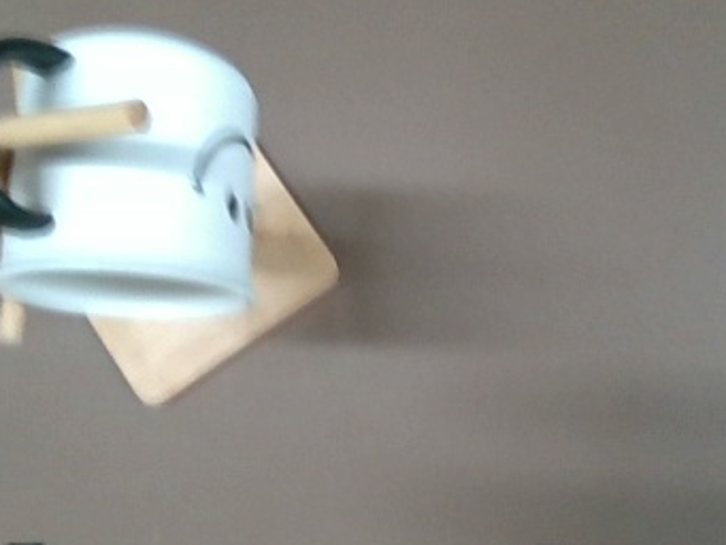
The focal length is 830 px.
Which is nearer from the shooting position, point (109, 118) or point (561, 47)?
point (109, 118)

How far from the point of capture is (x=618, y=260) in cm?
54.0

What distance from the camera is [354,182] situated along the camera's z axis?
0.56 meters

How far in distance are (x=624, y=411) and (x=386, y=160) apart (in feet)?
0.74

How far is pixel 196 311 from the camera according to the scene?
1.126 feet

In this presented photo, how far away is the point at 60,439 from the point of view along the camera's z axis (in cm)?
56.1

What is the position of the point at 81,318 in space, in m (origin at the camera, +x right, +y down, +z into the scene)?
(-0.194, 0.032, 0.564)

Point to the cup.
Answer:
(135, 175)

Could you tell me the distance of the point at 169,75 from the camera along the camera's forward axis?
0.907 ft

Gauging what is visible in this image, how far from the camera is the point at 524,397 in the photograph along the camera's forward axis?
1.763ft

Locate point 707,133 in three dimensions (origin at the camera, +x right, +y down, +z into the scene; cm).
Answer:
(22.4, -9.1, 54.1)

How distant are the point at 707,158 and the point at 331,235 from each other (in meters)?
0.25

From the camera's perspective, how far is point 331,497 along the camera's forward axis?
54.2 cm

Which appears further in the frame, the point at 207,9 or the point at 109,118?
the point at 207,9

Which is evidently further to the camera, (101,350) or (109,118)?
(101,350)

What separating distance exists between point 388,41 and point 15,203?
356 mm

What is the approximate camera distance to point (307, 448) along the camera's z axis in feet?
1.79

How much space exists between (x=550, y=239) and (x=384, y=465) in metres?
0.18
